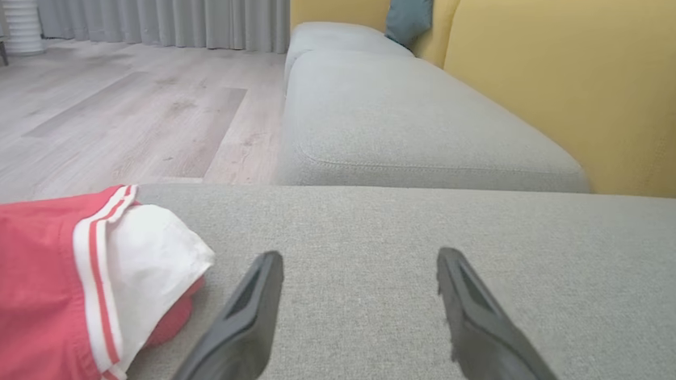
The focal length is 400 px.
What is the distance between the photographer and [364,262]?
32.5 centimetres

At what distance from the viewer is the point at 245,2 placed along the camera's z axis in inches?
137.60

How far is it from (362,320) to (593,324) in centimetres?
17.0

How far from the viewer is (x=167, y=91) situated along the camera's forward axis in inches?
87.81

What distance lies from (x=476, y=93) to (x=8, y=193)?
134.1 cm

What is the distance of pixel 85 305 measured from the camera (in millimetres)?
193

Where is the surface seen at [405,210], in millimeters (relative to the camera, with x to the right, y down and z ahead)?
(73, 22, 417)

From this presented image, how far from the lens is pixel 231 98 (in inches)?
86.17

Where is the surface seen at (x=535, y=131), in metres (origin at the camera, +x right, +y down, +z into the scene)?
(0.429, -0.126, 0.846)

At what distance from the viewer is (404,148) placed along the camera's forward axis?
67.5cm

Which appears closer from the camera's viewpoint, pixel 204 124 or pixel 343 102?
pixel 343 102

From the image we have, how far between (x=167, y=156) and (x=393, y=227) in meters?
1.25

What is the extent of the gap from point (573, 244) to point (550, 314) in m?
0.12

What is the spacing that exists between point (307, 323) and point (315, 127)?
517mm

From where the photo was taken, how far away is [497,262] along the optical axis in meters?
0.33

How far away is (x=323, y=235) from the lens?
36.3cm

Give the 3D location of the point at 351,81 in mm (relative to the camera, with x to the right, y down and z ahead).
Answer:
(36, -272, 1024)

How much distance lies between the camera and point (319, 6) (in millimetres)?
2720

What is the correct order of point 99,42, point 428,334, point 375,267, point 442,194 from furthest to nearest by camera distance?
point 99,42, point 442,194, point 375,267, point 428,334

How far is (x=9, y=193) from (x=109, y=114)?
2.496 feet

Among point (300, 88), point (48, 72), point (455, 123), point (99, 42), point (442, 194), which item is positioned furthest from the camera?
point (99, 42)

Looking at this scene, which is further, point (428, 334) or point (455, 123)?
point (455, 123)

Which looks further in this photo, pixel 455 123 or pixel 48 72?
pixel 48 72
